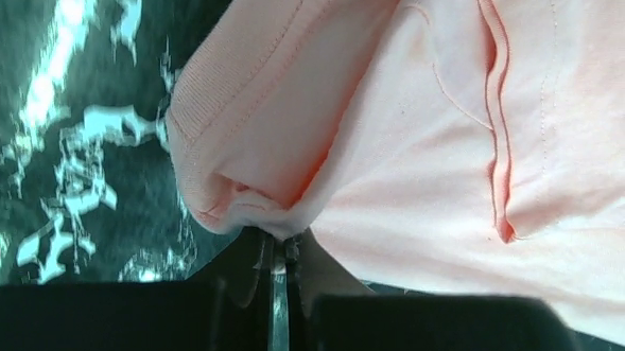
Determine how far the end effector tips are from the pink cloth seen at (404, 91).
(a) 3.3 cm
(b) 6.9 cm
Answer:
(b)
